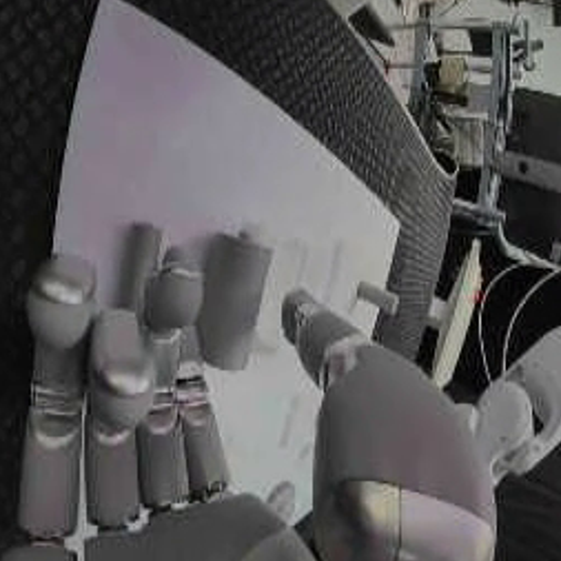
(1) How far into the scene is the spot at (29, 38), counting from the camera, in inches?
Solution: 3in.
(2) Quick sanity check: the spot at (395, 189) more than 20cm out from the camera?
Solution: Yes.
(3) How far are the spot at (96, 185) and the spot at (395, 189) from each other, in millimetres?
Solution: 345mm.
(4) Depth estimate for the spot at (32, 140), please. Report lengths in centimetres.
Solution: 9cm.
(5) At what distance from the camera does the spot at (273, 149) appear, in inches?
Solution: 7in.
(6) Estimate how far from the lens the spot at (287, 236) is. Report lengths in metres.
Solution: 0.22m.
